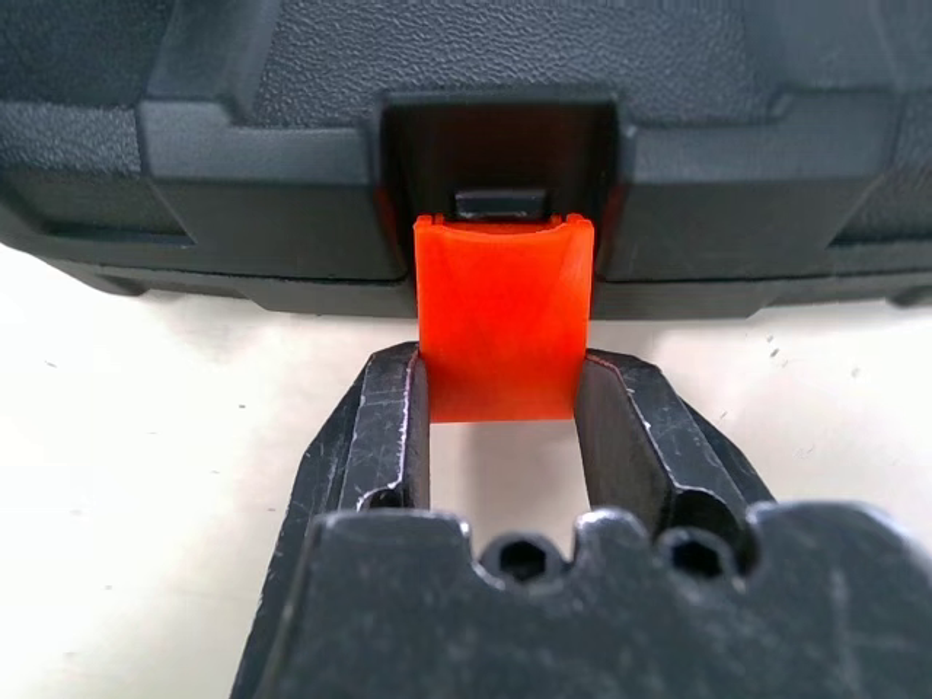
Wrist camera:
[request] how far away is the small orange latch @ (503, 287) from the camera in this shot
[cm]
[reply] 8.7
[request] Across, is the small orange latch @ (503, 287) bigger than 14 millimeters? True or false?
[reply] True.
